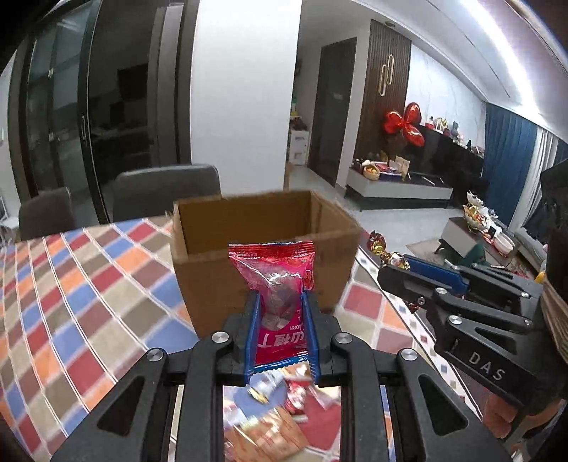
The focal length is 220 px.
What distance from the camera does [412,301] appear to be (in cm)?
11.5

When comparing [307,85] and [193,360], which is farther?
[307,85]

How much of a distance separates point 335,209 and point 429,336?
278 millimetres

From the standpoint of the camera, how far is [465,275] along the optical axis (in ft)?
0.377

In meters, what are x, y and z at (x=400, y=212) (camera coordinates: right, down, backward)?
(1.479, -0.361, -2.400)

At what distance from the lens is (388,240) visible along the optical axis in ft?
6.114

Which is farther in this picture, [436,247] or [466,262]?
[436,247]

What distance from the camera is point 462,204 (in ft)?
9.522

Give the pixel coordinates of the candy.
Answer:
(378,245)

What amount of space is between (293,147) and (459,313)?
354.7 cm

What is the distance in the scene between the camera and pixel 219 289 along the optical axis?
8.93 inches

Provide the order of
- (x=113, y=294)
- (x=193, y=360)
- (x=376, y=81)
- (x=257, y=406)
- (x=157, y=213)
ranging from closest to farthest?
(x=193, y=360)
(x=257, y=406)
(x=113, y=294)
(x=157, y=213)
(x=376, y=81)

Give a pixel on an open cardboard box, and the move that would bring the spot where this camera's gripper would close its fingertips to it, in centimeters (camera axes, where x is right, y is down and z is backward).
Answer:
(213,270), offset (-6.8, -0.6, -8.0)

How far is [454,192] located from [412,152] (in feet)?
4.428

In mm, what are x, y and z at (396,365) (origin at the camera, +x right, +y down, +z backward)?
(43, 46, -63)

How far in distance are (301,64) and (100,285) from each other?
411.9 cm

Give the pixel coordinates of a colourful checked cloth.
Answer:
[71, 284]

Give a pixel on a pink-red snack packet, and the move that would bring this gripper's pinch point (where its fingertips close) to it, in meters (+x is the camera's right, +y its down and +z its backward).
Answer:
(280, 281), offset (0.000, -0.014, 0.016)

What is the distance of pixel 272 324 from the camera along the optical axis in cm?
11.2

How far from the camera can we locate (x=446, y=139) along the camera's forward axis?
2280mm

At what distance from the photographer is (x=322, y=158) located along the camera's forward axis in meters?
3.104
